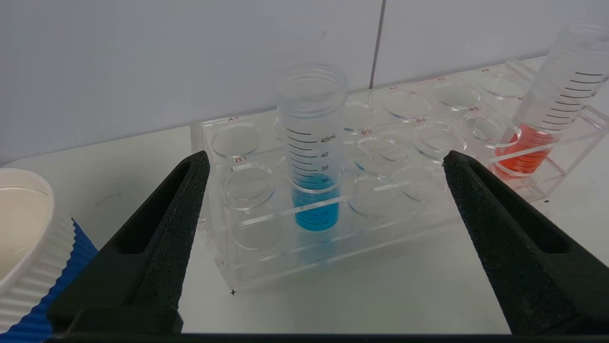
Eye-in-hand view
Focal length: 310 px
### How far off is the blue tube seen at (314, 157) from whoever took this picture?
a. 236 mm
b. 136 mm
b

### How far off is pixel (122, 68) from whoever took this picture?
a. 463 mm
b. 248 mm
b

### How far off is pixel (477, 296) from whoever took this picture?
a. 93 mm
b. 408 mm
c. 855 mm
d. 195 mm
d

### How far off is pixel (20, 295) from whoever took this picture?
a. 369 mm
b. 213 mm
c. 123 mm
c

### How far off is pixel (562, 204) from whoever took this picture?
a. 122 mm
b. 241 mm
b

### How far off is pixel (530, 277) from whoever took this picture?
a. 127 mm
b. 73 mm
b

